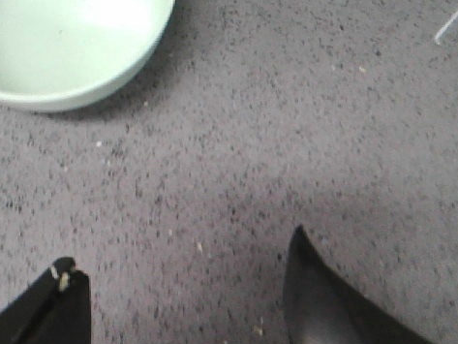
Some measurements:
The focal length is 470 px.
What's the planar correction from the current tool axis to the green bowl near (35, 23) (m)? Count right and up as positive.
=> -0.086, 0.046
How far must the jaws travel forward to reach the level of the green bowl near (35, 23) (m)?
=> 0.202
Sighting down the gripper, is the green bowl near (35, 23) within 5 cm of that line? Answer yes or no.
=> no
